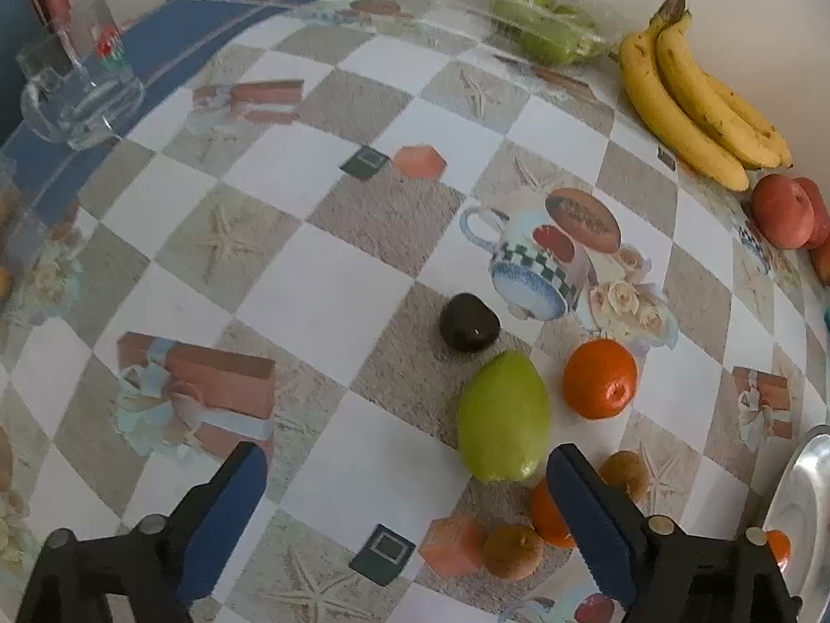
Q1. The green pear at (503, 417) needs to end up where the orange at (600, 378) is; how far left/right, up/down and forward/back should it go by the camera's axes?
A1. Right: 1.9 inches, up: 0.5 inches, forward: 0.5 inches.

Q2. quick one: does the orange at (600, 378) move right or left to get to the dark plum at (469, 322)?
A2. Left.

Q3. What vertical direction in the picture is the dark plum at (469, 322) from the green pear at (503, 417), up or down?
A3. Up.

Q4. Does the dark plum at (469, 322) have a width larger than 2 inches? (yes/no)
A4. No.

